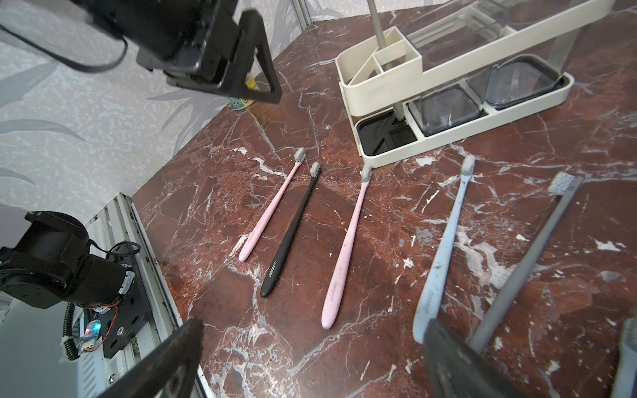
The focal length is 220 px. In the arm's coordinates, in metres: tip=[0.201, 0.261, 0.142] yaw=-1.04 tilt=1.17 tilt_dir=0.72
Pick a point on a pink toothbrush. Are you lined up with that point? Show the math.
Pink toothbrush: pixel (299, 155)
Going straight down, the gripper lands at: (374, 360)
Gap right in the image ≈ -0.073 m
Gap up in the image ≈ 0.256 m
Image right, in the arm's axes = (cos(yaw), sin(yaw)) = (cos(-1.04), sin(-1.04)) = (0.506, -0.862)
Image up, in the arm's axes = (-sin(yaw), cos(yaw)) = (0.862, 0.506)
Move = gap right · image right + gap up · image up = -0.073 · (0.506, -0.862) + 0.256 · (0.862, 0.506) = (0.184, 0.192) m
Target = tip + move = (0.201, 0.261) + (0.184, 0.192) = (0.385, 0.453) m
Distance to move = √(0.184² + 0.192²) = 0.266 m
Lined up (within 0.02 m)? 0.266 ≥ 0.02, so no
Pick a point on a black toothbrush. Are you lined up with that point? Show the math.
Black toothbrush: pixel (275, 268)
Going straight down, the gripper lands at: (374, 360)
Gap right in the image ≈ -0.101 m
Gap up in the image ≈ 0.086 m
Image right, in the arm's axes = (cos(yaw), sin(yaw)) = (cos(-1.04), sin(-1.04)) = (0.506, -0.862)
Image up, in the arm's axes = (-sin(yaw), cos(yaw)) = (0.862, 0.506)
Move = gap right · image right + gap up · image up = -0.101 · (0.506, -0.862) + 0.086 · (0.862, 0.506) = (0.023, 0.131) m
Target = tip + move = (0.201, 0.261) + (0.023, 0.131) = (0.224, 0.392) m
Distance to move = √(0.023² + 0.131²) = 0.133 m
Lined up (within 0.02 m)? 0.133 ≥ 0.02, so no
